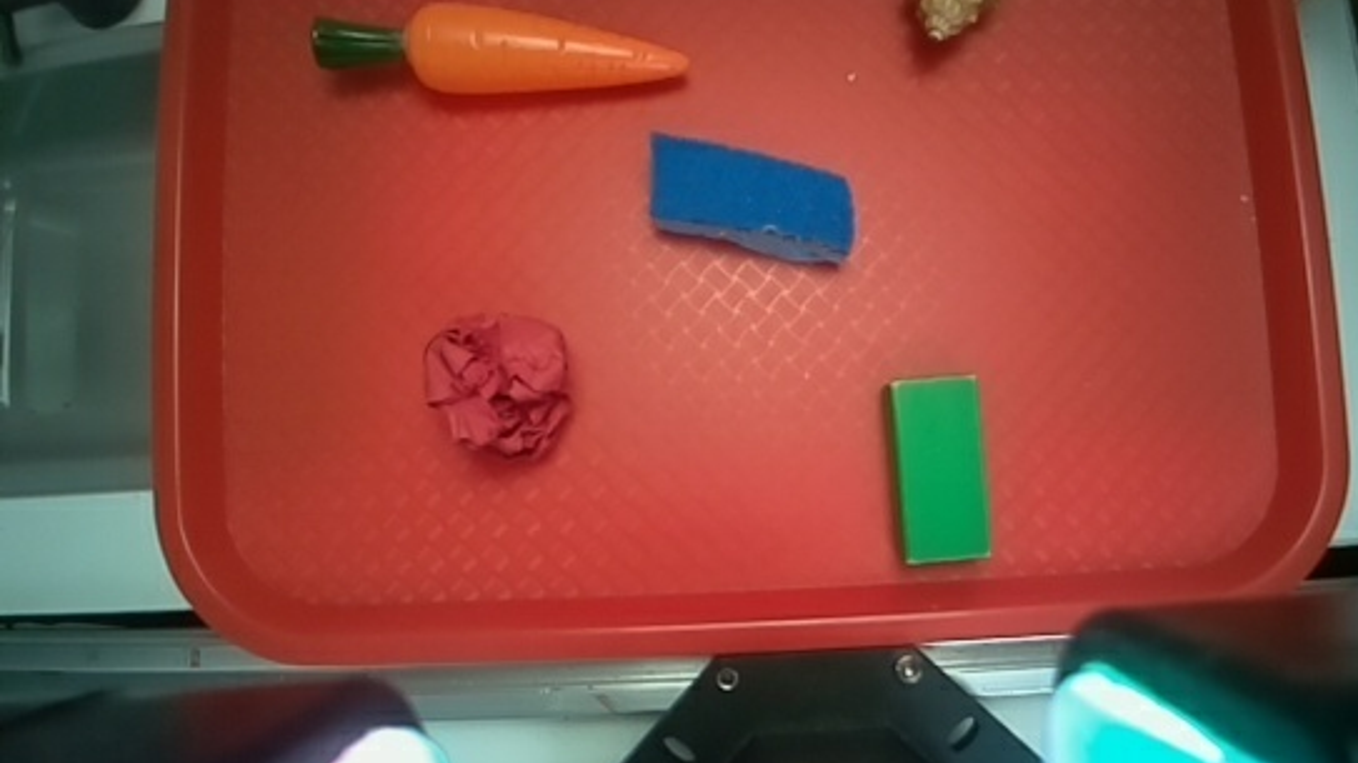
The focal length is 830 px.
### What's the crumpled red cloth at (498, 389)'s width?
[1] 0.10 m [2] 0.07 m [3] 0.03 m [4] 0.04 m
4

### What's the blue sponge at (749, 196)'s width?
[1] 0.01 m [2] 0.03 m
2

### Checking: how far is the green block at (936, 471) from the orange carrot at (516, 51)?
[1] 0.13 m [2] 0.19 m [3] 0.29 m [4] 0.44 m
2

### How long is the blue sponge at (749, 196)?
[1] 0.07 m [2] 0.04 m
1

